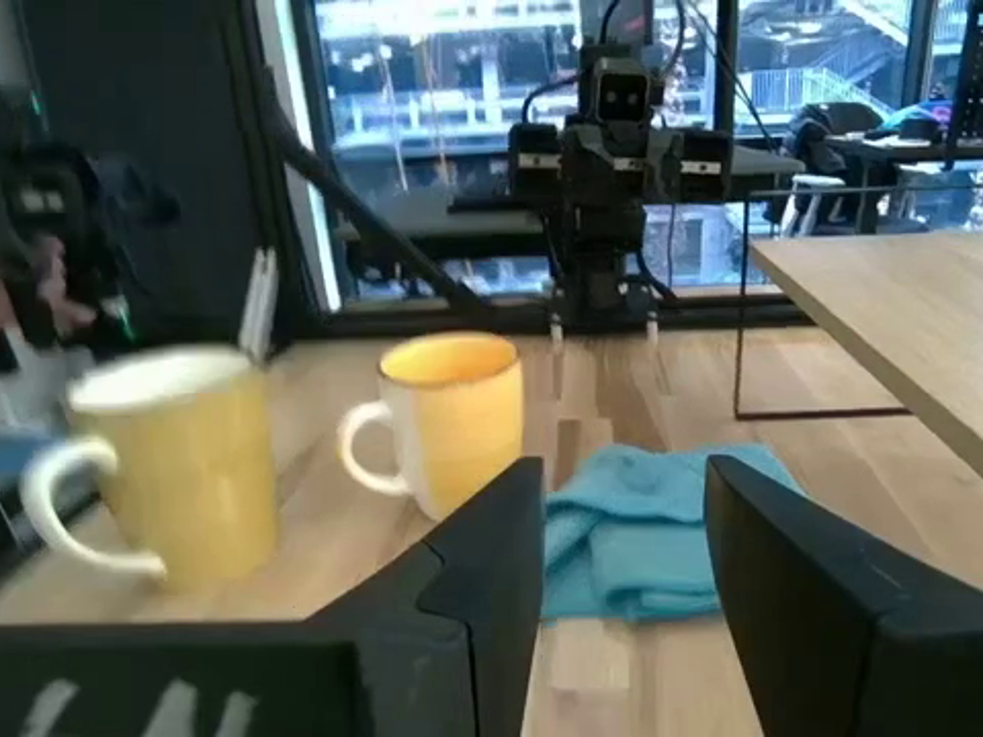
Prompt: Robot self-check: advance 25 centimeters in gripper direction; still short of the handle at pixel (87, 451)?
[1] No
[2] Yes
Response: 1

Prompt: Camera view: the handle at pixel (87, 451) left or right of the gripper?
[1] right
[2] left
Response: 2

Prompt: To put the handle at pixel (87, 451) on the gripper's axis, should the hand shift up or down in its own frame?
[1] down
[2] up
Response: 1

